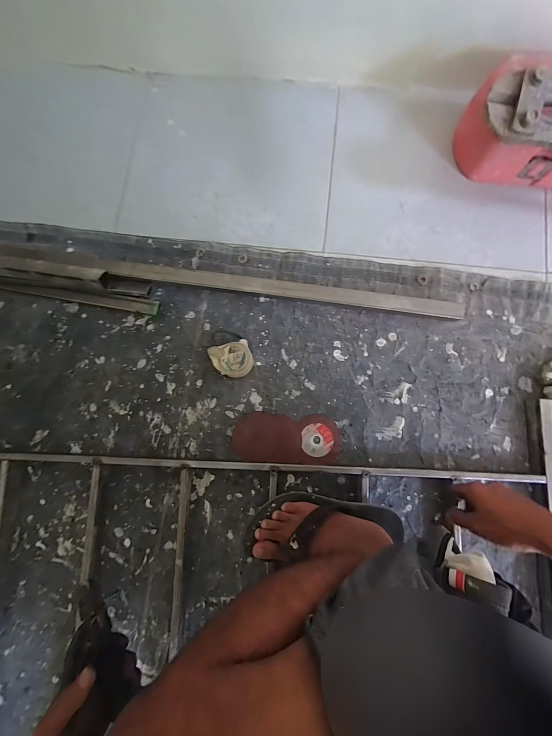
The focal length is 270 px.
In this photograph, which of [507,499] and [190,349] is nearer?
[507,499]

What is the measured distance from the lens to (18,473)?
22.29 inches

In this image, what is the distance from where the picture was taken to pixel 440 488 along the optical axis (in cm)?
54.5

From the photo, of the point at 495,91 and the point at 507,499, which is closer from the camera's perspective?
the point at 507,499

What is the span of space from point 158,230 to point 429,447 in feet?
2.572

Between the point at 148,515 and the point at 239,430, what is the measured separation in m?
0.257

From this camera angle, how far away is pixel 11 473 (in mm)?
556

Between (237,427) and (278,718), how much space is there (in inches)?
17.24

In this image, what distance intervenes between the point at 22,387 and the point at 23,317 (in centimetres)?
16.1

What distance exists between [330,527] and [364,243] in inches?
23.52

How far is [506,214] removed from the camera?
2.080 feet

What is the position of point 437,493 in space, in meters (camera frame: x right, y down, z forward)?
(0.323, 0.250, 0.544)

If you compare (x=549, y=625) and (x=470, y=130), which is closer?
(x=549, y=625)

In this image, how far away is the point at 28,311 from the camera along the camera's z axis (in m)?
0.630

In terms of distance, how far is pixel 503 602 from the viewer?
25.5 cm

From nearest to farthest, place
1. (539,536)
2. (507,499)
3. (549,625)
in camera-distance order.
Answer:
(539,536), (507,499), (549,625)

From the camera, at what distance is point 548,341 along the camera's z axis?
0.586m

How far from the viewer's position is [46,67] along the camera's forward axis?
678mm

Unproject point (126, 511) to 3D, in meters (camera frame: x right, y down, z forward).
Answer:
(-0.312, 0.299, 0.566)

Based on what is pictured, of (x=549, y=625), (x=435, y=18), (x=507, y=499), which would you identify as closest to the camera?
(x=507, y=499)

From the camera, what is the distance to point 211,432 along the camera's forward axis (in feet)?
1.903

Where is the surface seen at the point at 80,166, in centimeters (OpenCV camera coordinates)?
(-51.8, -53.4, 72.2)

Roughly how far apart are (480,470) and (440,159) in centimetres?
72.4
